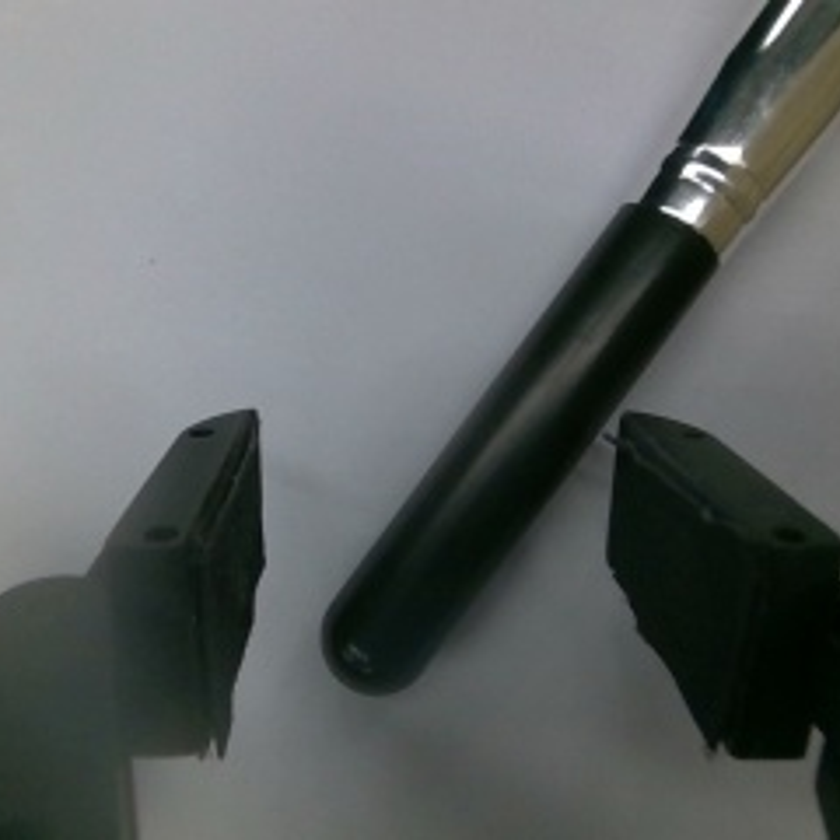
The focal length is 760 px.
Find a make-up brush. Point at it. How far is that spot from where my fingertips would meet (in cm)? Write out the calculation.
Where the fingertips would meet: pixel (430, 463), depth ≈ 11.2 cm
Make-up brush: pixel (537, 421), depth ≈ 10.5 cm
Forward = object depth - fingertip depth = 10.5 - 11.2 = -0.7 cm
Right of the fingertips ≈ 1.4 cm
Down from the fingertips ≈ -0.6 cm
Total distance = sqrt(forward^2 + right^2 + down^2) = sqrt((-0.7)^2 + 1.4^2 + (-0.6)^2) = 1.7 cm
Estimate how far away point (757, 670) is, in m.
0.067
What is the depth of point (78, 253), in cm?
13.6
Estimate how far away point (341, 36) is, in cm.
13.3
